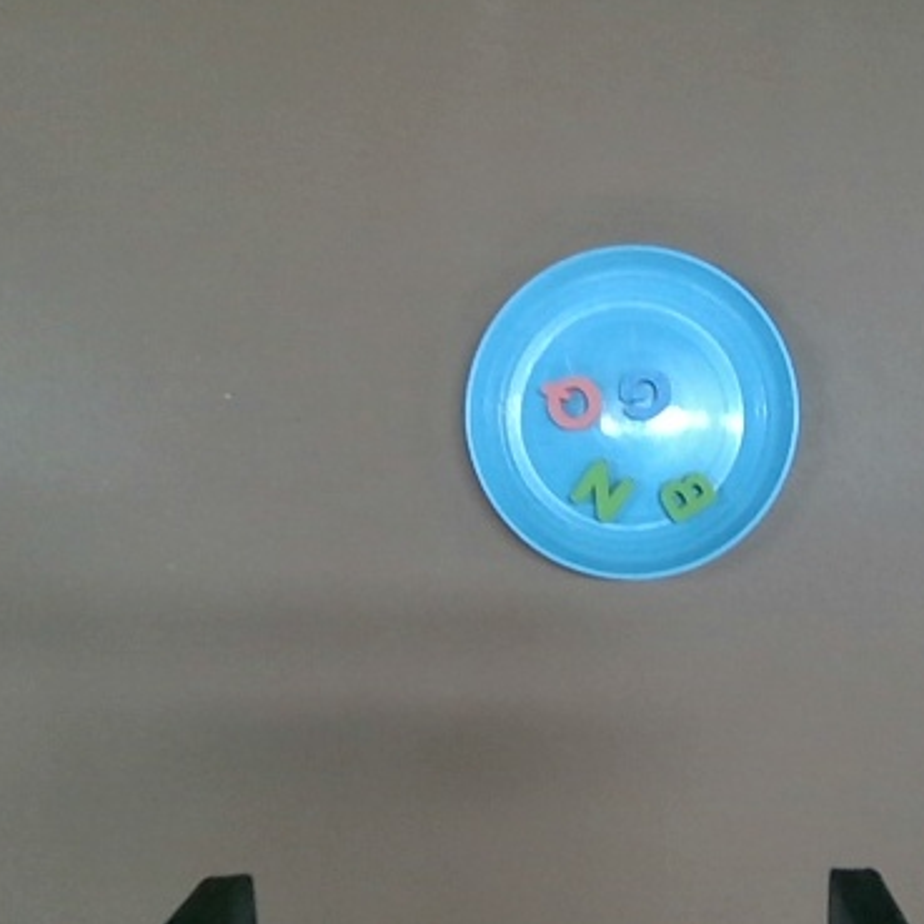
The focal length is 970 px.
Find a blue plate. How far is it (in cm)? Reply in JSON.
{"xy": [739, 346], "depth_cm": 58.5}
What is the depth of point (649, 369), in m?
0.592
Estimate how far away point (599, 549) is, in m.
0.588
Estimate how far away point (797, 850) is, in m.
0.605
